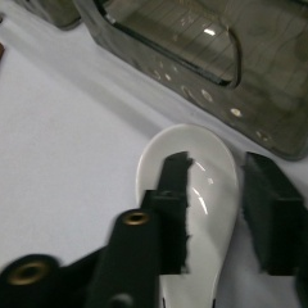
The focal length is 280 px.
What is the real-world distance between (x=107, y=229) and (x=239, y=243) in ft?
0.192

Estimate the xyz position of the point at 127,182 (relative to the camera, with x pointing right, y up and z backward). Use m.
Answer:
(-0.012, -0.014, -0.137)

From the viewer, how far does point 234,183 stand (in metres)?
0.091

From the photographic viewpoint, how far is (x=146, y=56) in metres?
0.143

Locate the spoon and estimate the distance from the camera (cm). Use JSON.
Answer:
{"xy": [199, 193], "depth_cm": 9.4}

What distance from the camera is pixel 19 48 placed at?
0.209 meters

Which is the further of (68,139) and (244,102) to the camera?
(68,139)

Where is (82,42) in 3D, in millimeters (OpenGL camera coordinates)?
(-47, 74, -193)

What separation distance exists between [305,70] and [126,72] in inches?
4.54

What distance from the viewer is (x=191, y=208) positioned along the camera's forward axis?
9.4cm

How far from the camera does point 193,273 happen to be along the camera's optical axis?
9.2 centimetres

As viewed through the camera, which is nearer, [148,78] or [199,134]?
[199,134]

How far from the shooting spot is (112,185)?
0.454ft

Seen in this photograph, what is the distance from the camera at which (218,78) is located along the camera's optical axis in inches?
4.33

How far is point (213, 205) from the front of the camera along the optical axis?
9.2 centimetres

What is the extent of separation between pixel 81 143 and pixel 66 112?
2.5 cm

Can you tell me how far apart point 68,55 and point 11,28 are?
66 millimetres

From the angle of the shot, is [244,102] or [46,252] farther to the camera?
[46,252]
